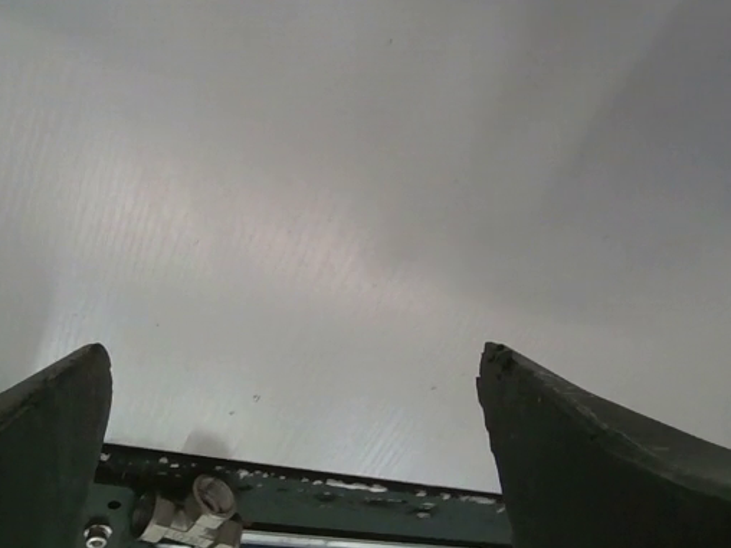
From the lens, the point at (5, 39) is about 186 mm away.
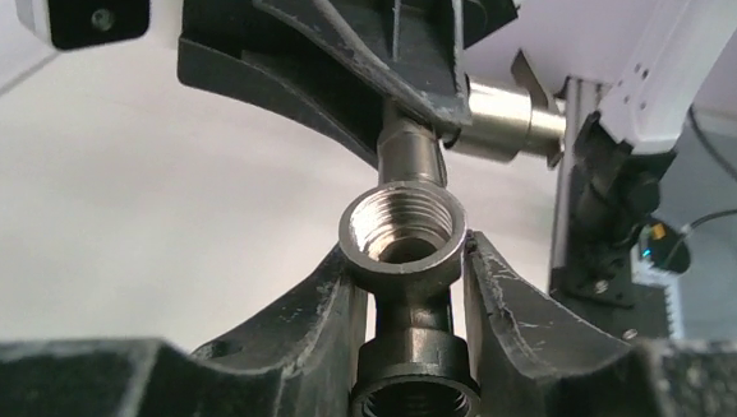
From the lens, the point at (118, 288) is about 530 mm away.
